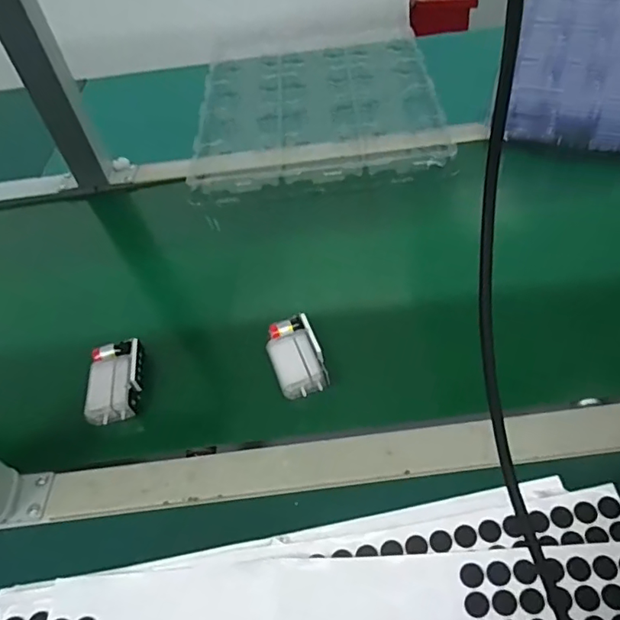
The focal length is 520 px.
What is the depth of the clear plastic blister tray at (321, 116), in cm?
72.6
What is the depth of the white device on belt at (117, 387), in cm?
45.2
